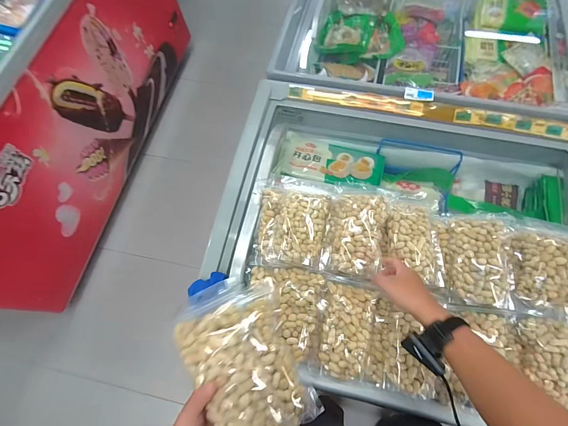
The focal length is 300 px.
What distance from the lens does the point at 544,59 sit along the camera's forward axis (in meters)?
1.072

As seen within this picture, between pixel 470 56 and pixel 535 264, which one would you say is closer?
pixel 535 264

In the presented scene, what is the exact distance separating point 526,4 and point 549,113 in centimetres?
64.1

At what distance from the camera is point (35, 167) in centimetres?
117.5

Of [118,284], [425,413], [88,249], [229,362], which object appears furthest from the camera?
[118,284]

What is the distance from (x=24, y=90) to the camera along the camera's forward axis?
1079 mm

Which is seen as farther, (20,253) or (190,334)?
(20,253)

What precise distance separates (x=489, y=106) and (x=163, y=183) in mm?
1586

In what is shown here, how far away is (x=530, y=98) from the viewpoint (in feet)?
3.337

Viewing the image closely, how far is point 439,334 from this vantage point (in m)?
0.426

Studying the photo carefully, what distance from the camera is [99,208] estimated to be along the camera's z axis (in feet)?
4.981

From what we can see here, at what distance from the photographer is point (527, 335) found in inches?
23.49

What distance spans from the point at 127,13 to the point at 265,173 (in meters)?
1.254

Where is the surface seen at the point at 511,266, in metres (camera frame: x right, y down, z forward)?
(0.504, 0.119, 0.653)

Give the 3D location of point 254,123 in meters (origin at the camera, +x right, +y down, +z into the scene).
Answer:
(-0.086, -0.262, 0.899)

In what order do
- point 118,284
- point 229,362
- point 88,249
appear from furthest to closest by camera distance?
point 118,284 > point 88,249 > point 229,362

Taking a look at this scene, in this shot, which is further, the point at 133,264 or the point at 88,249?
the point at 133,264

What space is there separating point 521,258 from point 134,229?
169.3 cm

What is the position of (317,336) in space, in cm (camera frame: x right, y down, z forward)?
(7.5, 27.5, 66.6)

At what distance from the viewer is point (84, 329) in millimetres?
1553

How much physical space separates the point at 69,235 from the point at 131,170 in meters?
0.464

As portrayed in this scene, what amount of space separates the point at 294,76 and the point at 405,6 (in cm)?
76.2

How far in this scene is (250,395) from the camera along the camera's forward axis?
385 millimetres
